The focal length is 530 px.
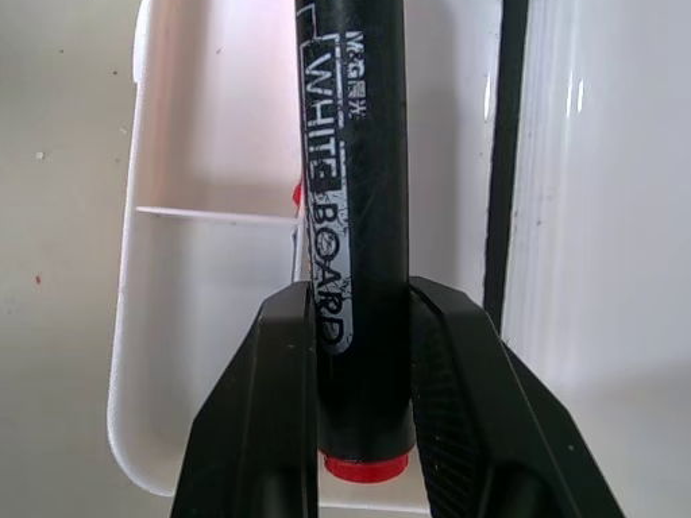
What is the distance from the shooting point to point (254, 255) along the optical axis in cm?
13.2

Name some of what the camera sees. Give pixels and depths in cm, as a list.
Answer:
- barrel (350, 154): 8.6 cm

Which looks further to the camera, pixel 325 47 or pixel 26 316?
pixel 26 316

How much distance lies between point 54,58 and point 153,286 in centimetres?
6.4

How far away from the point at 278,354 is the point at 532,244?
0.089m

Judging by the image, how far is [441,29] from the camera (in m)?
0.134

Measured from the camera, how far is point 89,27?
0.131m

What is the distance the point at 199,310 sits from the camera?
131mm

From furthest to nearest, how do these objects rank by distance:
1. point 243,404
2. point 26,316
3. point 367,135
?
point 26,316 → point 367,135 → point 243,404

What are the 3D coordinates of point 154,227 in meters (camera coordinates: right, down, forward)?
(-0.048, -0.008, 0.132)

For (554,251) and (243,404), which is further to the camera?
(554,251)

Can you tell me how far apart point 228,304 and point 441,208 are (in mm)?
58

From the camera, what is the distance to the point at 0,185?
12.9cm

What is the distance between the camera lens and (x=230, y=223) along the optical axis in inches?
5.20

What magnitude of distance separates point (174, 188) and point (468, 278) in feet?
0.255

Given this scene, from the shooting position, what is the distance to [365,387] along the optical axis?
0.090 metres

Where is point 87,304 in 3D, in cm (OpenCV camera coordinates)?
(-6.5, 1.1, 13.1)

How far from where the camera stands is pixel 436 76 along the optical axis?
135 mm
